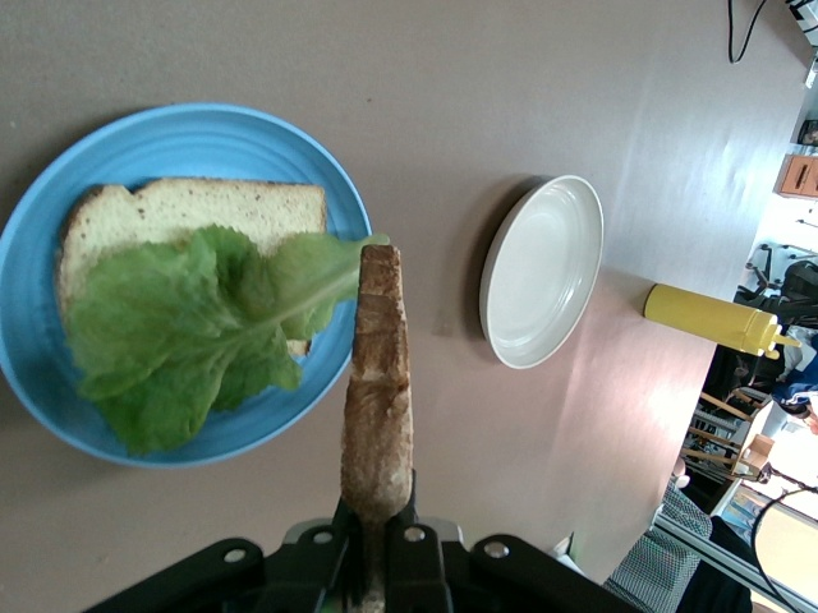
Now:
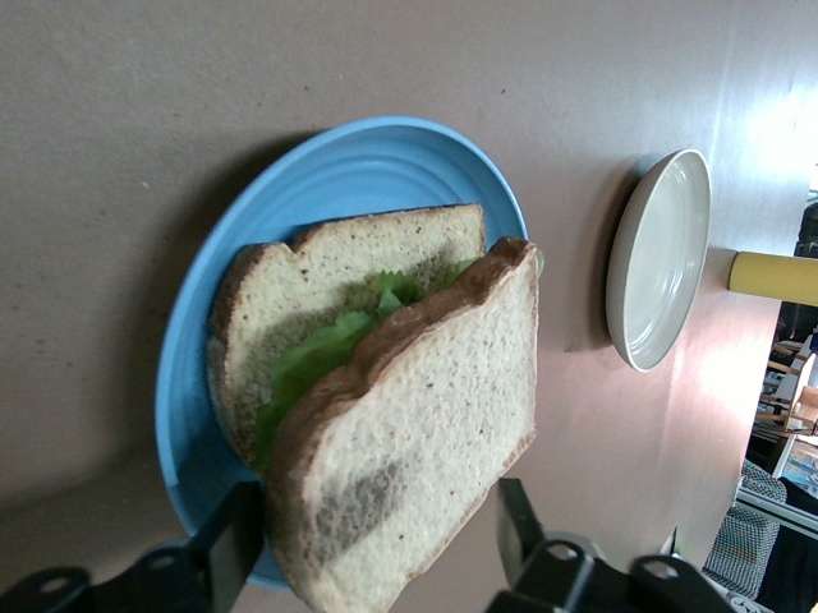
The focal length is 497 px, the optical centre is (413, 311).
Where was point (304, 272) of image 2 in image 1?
[141, 211]
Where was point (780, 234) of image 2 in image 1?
[715, 276]
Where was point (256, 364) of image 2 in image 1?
[90, 273]
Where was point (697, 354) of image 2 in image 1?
[601, 370]
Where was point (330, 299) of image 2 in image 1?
[165, 236]
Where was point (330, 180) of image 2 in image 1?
[178, 146]
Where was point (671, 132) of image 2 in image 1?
[569, 160]
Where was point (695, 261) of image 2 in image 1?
[585, 278]
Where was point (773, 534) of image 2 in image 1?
[692, 566]
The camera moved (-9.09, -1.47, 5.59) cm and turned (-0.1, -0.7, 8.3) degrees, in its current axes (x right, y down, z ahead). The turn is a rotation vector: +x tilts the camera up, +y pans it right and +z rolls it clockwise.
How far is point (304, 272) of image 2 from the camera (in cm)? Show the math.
In image 1: (141, 211)
Lens distortion: small
Corrected for the turn = (141, 211) rotated by (0.1, 0.7, -8.3) degrees = (137, 250)
Shift in x = 137 − 304 = -167 px
Pixels from centre = 137 − 413 = -276 px
Depth = (focal length × move right − pixels from centre × move ahead) / shift = (497 × (-9.09) − (-276) × 5.59) / (-167) = (-4517.73 − (-1542.84)) / (-167) = -2974.89 / (-167) = 17.8 cm
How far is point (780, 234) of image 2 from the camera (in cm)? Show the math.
In image 1: (715, 276)
Lens distortion: small
Corrected for the turn = (715, 276) rotated by (0.1, 0.7, -8.3) degrees = (715, 231)
Shift in x = 715 − 780 = -65 px
Pixels from centre = 715 − 413 = 302 px
Depth = (focal length × move right − pixels from centre × move ahead) / shift = (497 × (-9.09) − 302 × 5.59) / (-65) = (-4517.73 − 1688.18) / (-65) = -6205.91 / (-65) = 95.5 cm
